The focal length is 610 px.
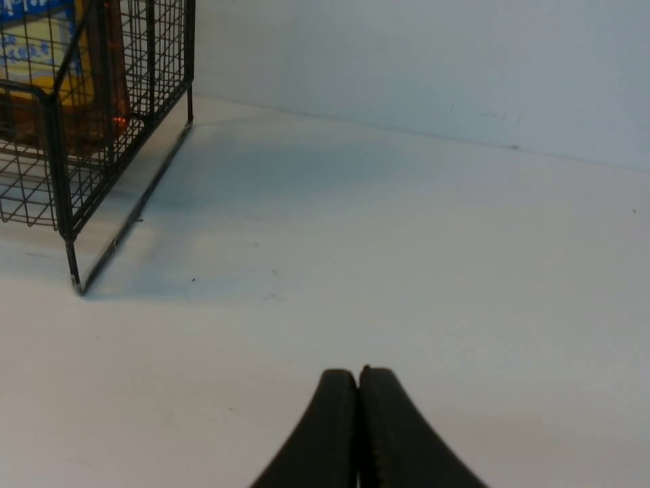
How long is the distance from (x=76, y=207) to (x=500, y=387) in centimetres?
25.7

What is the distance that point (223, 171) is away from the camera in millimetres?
480

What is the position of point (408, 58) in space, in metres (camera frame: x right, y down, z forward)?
(0.073, -0.162, 0.540)

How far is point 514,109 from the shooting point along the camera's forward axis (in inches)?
21.90

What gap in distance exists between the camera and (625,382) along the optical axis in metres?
0.35

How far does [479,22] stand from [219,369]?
1.206 ft

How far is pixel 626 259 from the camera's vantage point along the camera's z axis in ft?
1.48

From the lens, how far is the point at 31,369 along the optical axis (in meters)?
0.30

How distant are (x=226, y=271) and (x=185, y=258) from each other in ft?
0.09

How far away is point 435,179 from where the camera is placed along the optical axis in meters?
0.51

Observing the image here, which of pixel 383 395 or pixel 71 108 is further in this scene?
pixel 71 108

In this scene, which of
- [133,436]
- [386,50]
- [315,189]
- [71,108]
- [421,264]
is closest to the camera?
[133,436]

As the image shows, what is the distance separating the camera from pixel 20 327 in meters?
0.33

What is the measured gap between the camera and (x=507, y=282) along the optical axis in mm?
410

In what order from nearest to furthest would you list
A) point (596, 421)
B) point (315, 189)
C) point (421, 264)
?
1. point (596, 421)
2. point (421, 264)
3. point (315, 189)

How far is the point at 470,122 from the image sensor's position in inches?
22.38

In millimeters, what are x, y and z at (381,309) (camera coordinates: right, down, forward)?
(34, 40, 373)

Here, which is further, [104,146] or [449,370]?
[104,146]

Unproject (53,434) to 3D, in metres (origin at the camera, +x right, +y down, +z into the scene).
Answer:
(-0.121, 0.085, 0.277)

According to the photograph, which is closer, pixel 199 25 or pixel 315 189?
pixel 315 189

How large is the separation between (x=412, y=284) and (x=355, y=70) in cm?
24.1

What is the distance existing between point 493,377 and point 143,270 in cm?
21.5

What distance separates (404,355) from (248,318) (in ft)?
0.30
